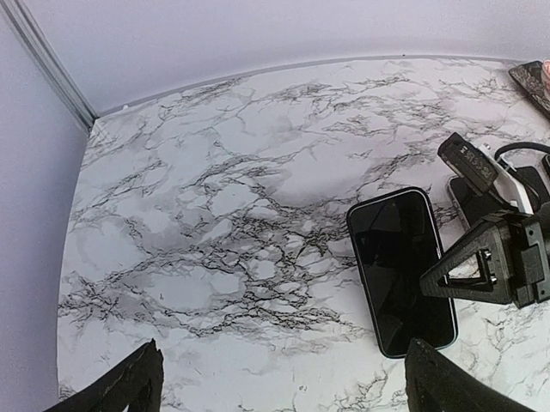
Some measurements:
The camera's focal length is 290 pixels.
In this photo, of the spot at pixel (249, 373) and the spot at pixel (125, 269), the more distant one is the spot at pixel (125, 269).
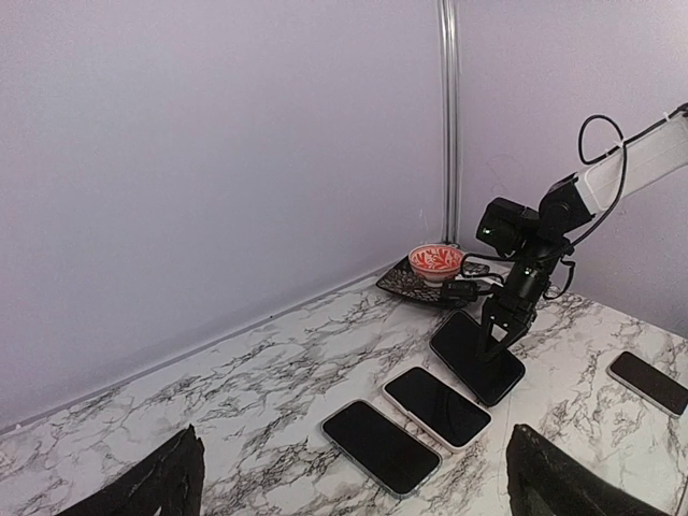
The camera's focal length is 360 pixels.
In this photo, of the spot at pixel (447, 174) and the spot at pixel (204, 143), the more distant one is the spot at pixel (447, 174).
